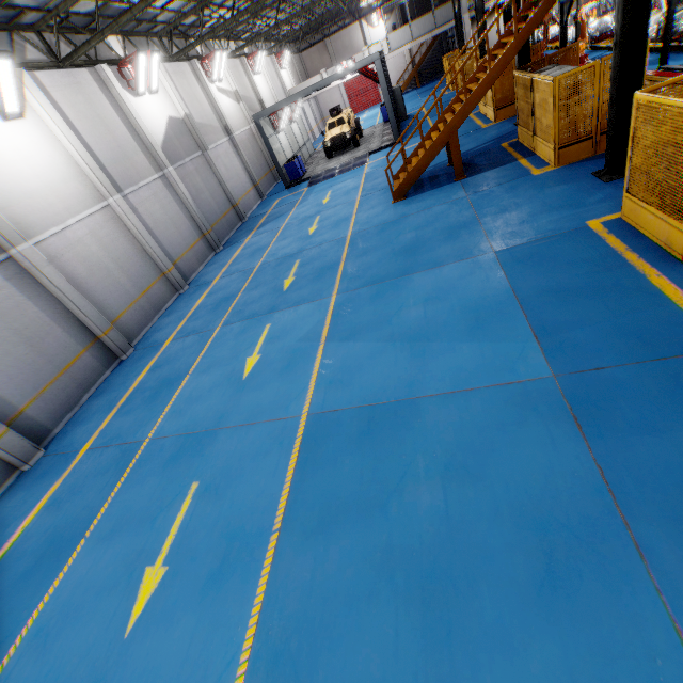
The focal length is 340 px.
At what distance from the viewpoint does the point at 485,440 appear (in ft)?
15.1

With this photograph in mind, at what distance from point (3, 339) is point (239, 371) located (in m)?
6.18

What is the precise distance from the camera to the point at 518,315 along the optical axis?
6105 mm

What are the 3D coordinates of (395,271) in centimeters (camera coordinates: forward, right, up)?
(898, 142, 184)

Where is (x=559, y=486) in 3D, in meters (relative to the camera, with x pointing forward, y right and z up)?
(3.86, 2.47, -1.63)

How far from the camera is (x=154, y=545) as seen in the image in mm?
5328

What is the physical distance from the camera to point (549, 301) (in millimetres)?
6078

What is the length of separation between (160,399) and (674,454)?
9514mm

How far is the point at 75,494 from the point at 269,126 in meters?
22.9

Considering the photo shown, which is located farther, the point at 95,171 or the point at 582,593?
the point at 95,171

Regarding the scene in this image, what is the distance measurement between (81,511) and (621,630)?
8.27 meters

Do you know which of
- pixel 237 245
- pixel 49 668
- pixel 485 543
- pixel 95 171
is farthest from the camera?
pixel 237 245

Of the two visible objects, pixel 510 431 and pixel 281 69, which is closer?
pixel 510 431

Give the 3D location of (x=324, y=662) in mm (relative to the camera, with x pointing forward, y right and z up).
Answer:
(3469, -168, -3257)

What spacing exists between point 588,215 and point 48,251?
47.1ft

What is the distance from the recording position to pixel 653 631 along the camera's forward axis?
2.82 meters

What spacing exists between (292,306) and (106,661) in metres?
7.52

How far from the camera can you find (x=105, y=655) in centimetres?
434

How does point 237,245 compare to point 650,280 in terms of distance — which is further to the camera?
point 237,245

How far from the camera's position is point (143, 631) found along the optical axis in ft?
14.4

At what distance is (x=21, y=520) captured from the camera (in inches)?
278

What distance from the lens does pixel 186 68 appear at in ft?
60.7

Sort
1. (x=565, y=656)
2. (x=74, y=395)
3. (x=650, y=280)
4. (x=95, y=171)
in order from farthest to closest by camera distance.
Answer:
(x=95, y=171)
(x=74, y=395)
(x=650, y=280)
(x=565, y=656)
